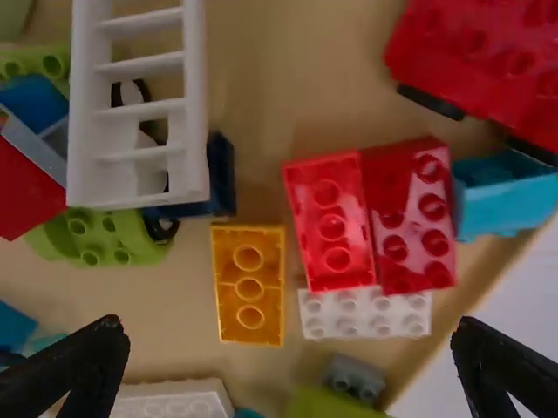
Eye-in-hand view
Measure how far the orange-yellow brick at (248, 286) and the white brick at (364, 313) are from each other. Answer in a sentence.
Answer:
The distance separating the orange-yellow brick at (248, 286) and the white brick at (364, 313) is roughly 0.061 m.
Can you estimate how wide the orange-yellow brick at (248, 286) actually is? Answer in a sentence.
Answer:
The real-world width of the orange-yellow brick at (248, 286) is close to 0.033 m.
